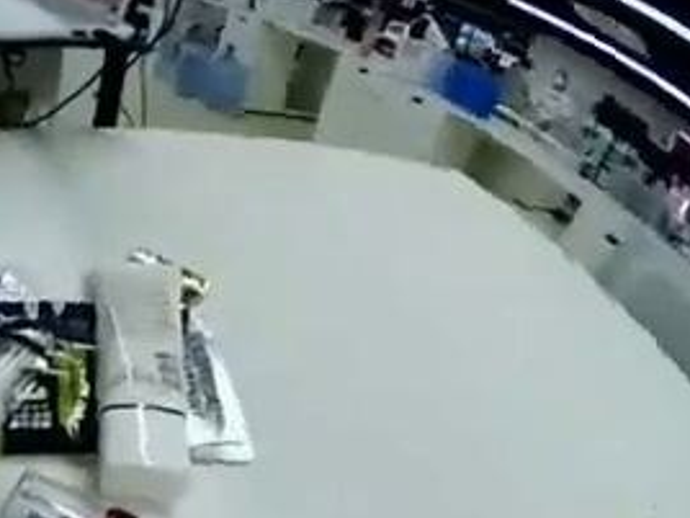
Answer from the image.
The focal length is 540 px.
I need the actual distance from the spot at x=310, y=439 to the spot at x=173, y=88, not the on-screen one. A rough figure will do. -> My estimate is 3.63 m.
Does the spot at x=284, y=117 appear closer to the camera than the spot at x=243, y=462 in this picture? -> No.
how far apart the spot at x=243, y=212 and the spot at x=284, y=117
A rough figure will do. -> Around 3.61 m.
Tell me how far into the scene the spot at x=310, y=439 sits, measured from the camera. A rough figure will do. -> I'd say 0.29 m.
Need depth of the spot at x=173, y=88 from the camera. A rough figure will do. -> Close to 3.51 m.
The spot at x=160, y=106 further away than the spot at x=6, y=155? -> Yes.
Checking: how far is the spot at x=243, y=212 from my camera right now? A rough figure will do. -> I'd say 0.51 m.
